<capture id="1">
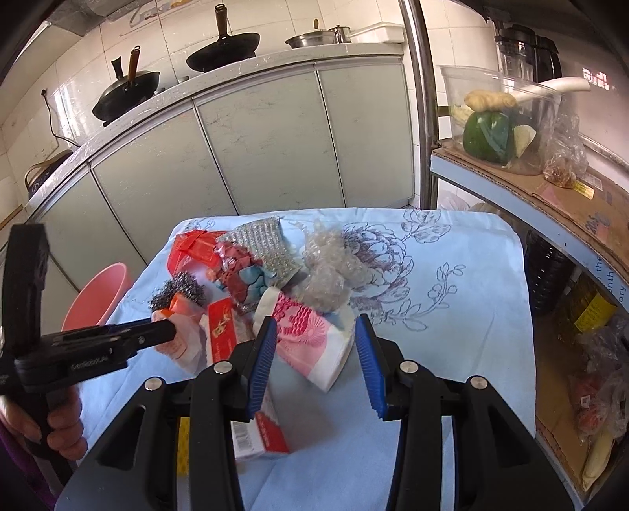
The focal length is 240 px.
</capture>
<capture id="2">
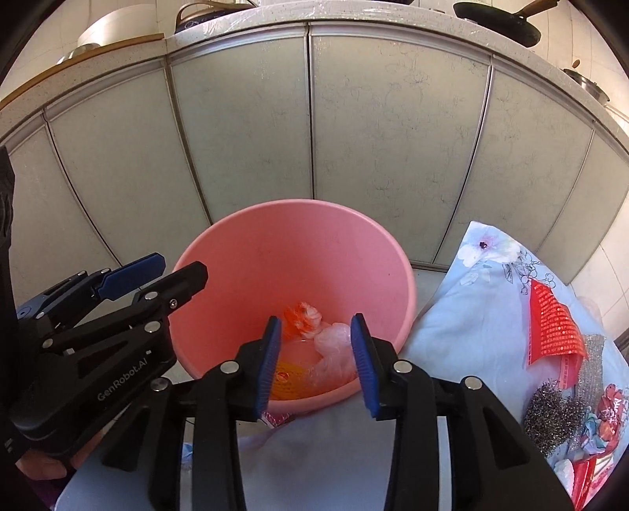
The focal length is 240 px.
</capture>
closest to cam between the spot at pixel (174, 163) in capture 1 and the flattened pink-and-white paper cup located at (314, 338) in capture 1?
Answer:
The flattened pink-and-white paper cup located at (314, 338) in capture 1
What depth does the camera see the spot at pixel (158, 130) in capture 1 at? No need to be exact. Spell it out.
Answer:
Five hundred twenty-six millimetres
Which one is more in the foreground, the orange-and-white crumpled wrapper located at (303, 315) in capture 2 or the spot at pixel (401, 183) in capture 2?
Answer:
The orange-and-white crumpled wrapper located at (303, 315) in capture 2
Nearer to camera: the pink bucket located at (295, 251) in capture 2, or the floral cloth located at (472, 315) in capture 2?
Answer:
The floral cloth
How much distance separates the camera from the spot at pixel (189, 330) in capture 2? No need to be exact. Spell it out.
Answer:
One hundred ninety-four millimetres
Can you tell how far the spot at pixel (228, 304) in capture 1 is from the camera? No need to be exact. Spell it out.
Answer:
One hundred ninety-eight millimetres
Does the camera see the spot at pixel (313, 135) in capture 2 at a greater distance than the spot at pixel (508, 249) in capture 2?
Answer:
Yes
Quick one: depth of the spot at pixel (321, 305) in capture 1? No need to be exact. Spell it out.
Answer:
Two hundred two millimetres
